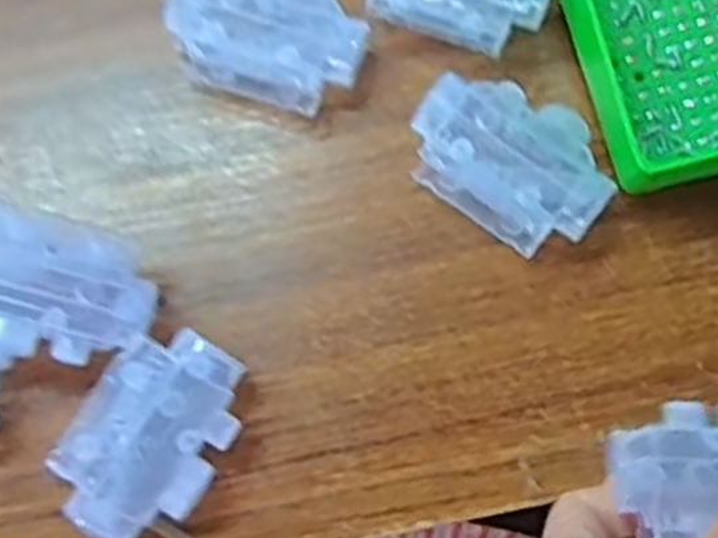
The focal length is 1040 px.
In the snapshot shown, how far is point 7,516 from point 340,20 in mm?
204

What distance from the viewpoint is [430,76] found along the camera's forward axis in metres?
0.38

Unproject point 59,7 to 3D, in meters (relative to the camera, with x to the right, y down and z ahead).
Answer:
(-0.112, -0.098, 0.385)

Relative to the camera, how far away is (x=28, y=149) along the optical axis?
37.6 cm

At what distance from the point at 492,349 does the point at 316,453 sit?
7.0 centimetres

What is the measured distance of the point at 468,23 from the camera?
0.36 meters

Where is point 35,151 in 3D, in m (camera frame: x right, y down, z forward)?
(-0.118, -0.043, 0.376)

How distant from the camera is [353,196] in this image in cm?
37.1

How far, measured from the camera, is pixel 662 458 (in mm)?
303

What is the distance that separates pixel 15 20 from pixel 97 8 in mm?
31

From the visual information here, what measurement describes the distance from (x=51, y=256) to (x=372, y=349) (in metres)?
0.11

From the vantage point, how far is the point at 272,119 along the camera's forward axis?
0.38 meters

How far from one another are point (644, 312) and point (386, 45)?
133mm

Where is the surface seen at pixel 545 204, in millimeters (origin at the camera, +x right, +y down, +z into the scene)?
(62, -21, 343)

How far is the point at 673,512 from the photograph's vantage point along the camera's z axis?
303mm

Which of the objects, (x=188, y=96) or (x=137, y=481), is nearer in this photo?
(x=137, y=481)

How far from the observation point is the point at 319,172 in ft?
1.22

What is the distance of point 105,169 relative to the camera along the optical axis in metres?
0.38

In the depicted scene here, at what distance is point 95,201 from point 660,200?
202 mm
